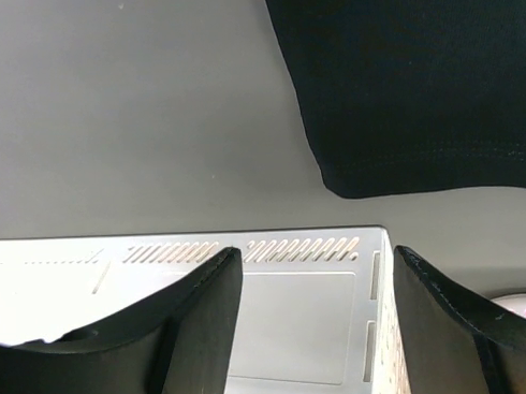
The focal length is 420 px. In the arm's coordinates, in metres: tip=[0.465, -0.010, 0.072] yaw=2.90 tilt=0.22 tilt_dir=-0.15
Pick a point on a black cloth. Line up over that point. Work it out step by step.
Black cloth: at (491, 64)
Going straight down, the gripper lands at: (338, 172)
Offset right in the image ≈ 0.047 m
Offset up in the image ≈ 0.052 m
Image right, in the arm's axes = (cos(yaw), sin(yaw)) = (cos(2.90), sin(2.90)) = (-0.971, 0.239)
Image up, in the arm's axes = (-sin(yaw), cos(yaw)) = (-0.239, -0.971)
Move = offset right × image right + offset up × image up = 0.047 × (-0.971, 0.239) + 0.052 × (-0.239, -0.971) = (-0.058, -0.039) m
Target = tip + move = (0.465, -0.010) + (-0.058, -0.039) = (0.407, -0.049) m
Distance to move = √((-0.058)² + (-0.039)²) = 0.070 m
Lined up already (within 0.02 m)? 0.070 ≥ 0.02, so no
